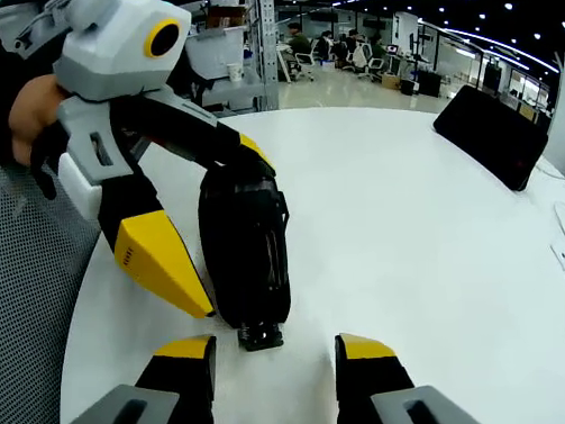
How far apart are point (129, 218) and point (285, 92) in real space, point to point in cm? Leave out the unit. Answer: 380.4
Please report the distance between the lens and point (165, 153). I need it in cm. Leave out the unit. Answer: 34.9
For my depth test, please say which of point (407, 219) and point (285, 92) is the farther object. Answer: point (285, 92)
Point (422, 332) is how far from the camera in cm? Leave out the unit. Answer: 13.2
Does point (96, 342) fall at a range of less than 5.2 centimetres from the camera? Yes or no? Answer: no
